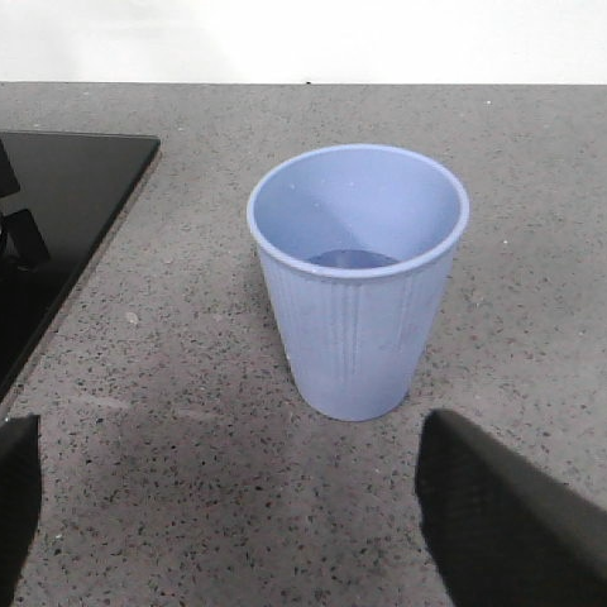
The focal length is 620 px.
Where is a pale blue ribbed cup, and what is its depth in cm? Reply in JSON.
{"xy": [359, 280], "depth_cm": 20.9}
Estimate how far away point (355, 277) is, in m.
0.209
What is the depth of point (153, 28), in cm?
53.9
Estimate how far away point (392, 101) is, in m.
0.497
